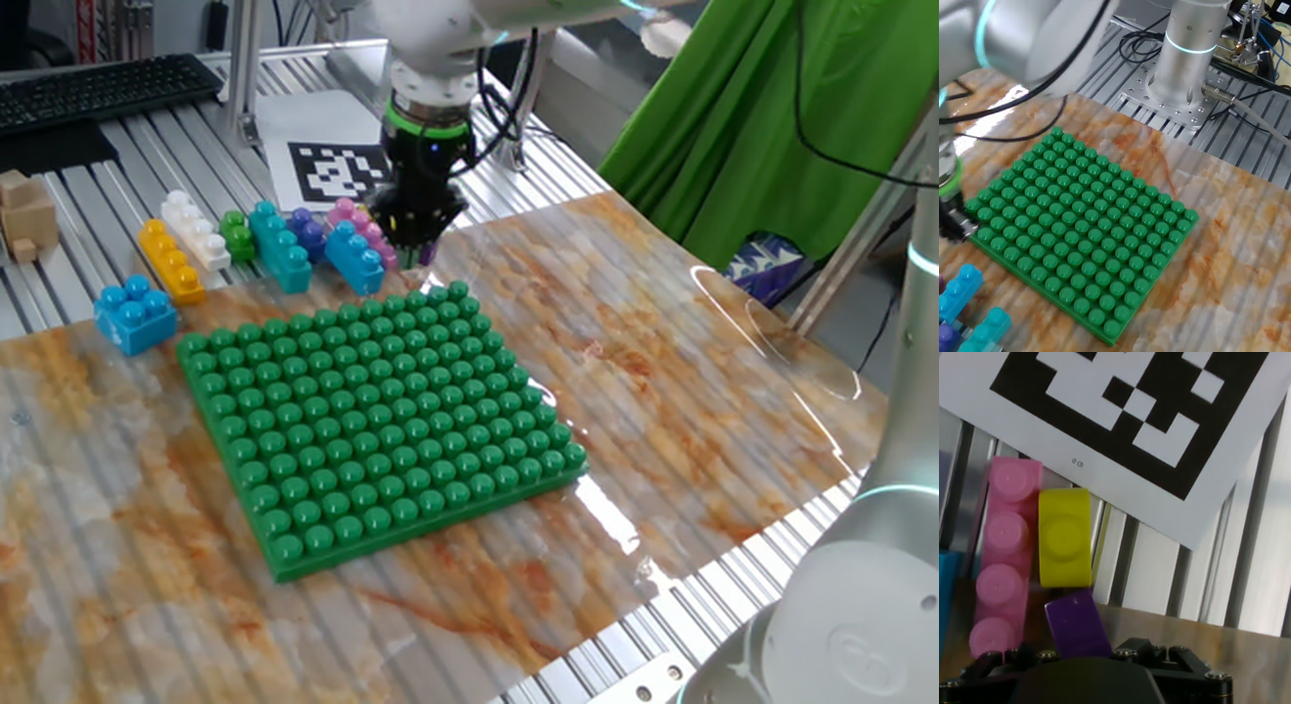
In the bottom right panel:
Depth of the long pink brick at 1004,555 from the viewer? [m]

0.265 m

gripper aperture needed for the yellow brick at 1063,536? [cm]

3.0 cm

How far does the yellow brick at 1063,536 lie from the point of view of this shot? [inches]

9.6 in

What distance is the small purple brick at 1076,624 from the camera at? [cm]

26.5 cm

